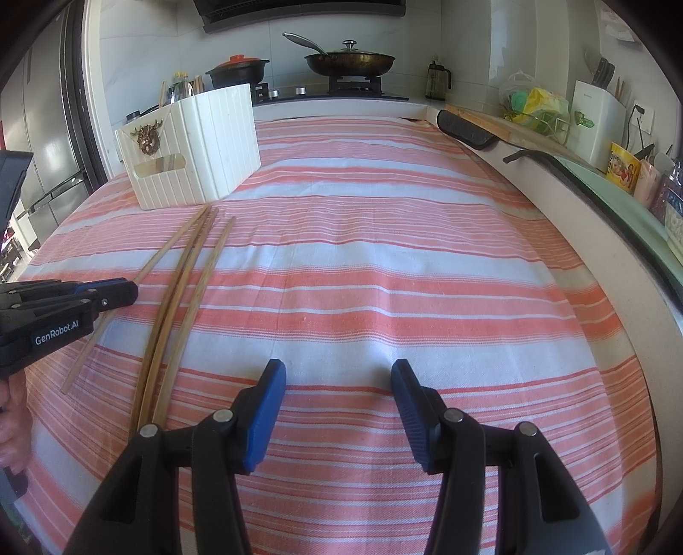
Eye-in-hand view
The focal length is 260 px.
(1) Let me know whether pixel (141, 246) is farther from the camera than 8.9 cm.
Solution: yes
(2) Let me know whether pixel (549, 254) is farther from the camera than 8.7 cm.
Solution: yes
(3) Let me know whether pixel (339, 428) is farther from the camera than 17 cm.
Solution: no
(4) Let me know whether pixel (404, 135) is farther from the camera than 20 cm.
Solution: yes
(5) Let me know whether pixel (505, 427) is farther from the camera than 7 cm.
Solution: yes
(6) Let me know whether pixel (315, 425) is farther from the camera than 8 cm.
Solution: yes
